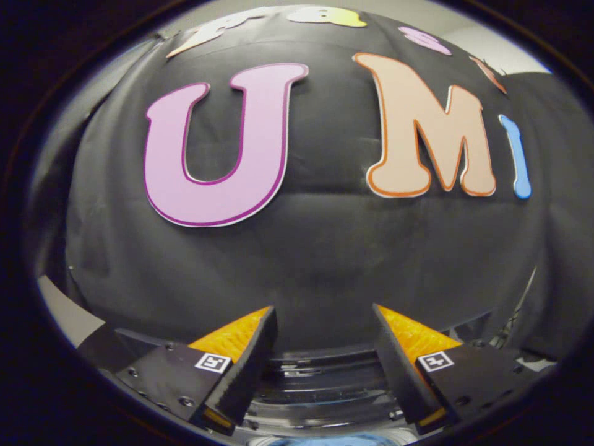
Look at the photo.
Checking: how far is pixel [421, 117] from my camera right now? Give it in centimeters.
22.1

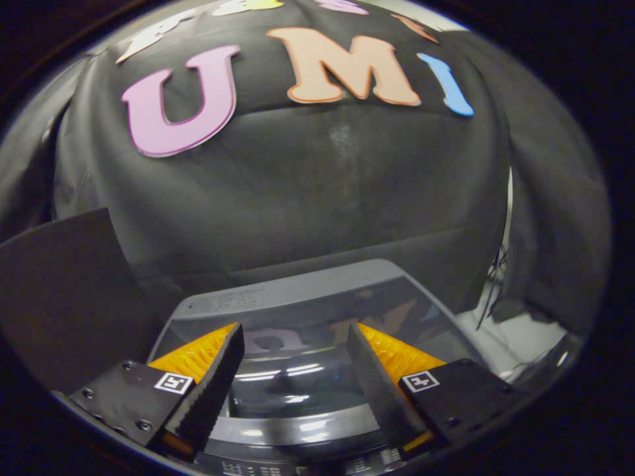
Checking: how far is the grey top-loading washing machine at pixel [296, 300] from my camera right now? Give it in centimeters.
26.9

